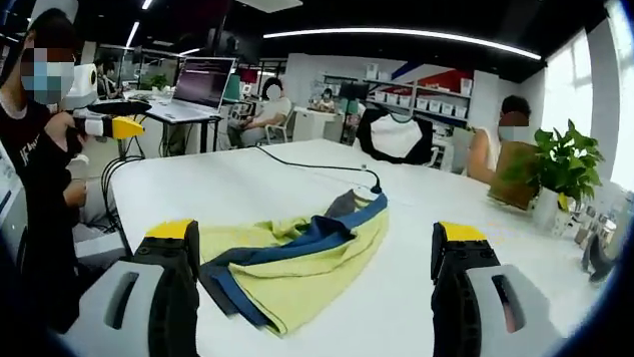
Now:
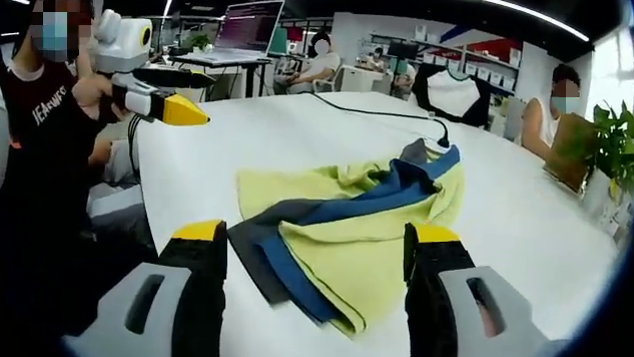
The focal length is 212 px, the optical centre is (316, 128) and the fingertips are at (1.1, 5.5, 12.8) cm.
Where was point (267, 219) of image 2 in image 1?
[221, 261]
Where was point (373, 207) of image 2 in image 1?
[297, 252]
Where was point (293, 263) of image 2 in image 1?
[239, 290]
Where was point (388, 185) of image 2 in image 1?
[309, 235]
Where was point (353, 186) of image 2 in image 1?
[284, 236]
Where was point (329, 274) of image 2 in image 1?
[263, 297]
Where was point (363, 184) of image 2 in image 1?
[291, 234]
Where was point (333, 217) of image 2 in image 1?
[267, 259]
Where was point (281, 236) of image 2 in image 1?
[230, 272]
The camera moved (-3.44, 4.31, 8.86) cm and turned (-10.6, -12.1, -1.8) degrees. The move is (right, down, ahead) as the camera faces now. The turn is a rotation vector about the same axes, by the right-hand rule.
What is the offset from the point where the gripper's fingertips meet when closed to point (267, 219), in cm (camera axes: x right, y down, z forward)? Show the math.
Same point in image 1: (221, 261)
Lens distortion: too large to triangulate
Estimated depth ≈ 18.7 cm
Right of the camera ≈ -4.6 cm
Down from the camera ≈ 8.7 cm
From the fingertips = (right, down, depth) − fingertips = (-4.6, 8.7, 18.7) − (1.1, 5.5, 12.8) = (-5.7, 3.2, 5.9) cm
Between the fingers? no
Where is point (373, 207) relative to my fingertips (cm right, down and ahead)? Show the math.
Same point in image 1: (297, 252)
Lens distortion: too large to triangulate
Estimated depth ≈ 21.0 cm
Right of the camera ≈ 6.1 cm
Down from the camera ≈ 8.4 cm
From the fingertips = (right, down, depth) − fingertips = (6.1, 8.4, 21.0) − (1.1, 5.5, 12.8) = (5.0, 2.9, 8.2) cm
Between the fingers? no
